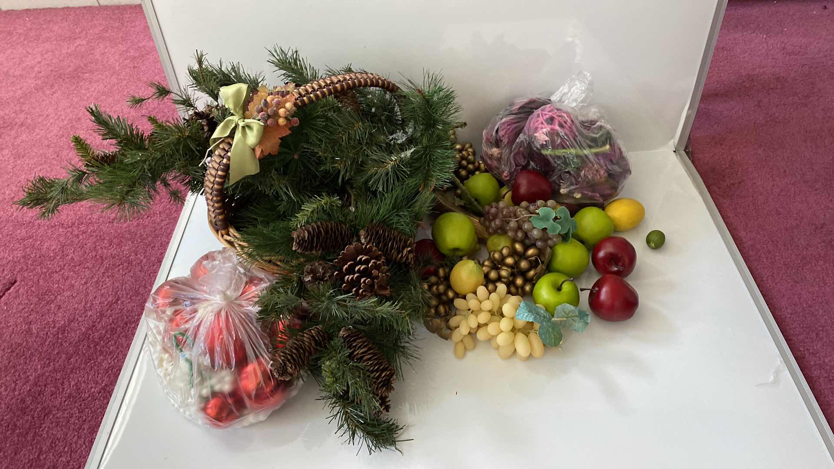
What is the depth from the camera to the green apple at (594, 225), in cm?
81.6
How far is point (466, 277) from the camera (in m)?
0.746
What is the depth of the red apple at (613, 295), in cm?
72.9
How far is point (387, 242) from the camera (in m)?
0.666
